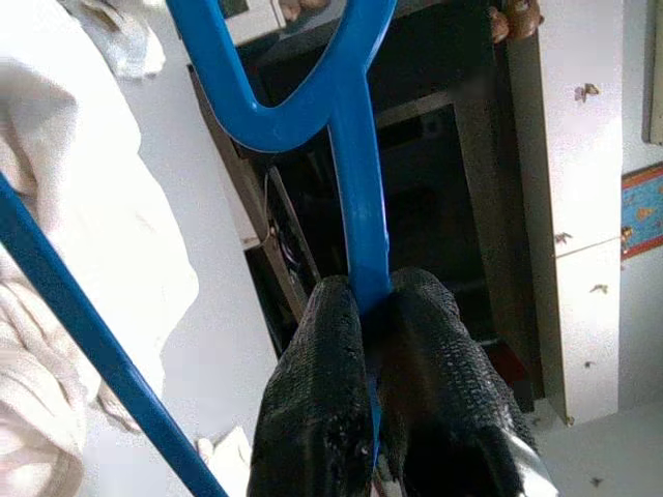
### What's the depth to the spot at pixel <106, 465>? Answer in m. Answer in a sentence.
Along the camera's viewing axis, the spot at pixel <106, 465> is 0.234 metres out.

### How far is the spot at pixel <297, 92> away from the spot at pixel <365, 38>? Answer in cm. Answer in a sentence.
The real-world distance between the spot at pixel <297, 92> and the spot at pixel <365, 38> is approximately 1.5 centimetres.

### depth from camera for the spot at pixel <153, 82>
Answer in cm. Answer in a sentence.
The distance between the lens and the spot at pixel <153, 82> is 54.1 centimetres.

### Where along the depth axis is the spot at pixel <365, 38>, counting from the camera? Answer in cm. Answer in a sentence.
Relative to the camera, the spot at pixel <365, 38> sits at a depth of 7.3 centimetres.

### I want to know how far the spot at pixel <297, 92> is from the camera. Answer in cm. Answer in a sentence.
From where the picture was taken, the spot at pixel <297, 92> is about 7.6 centimetres away.

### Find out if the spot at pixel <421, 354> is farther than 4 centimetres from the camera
Yes.

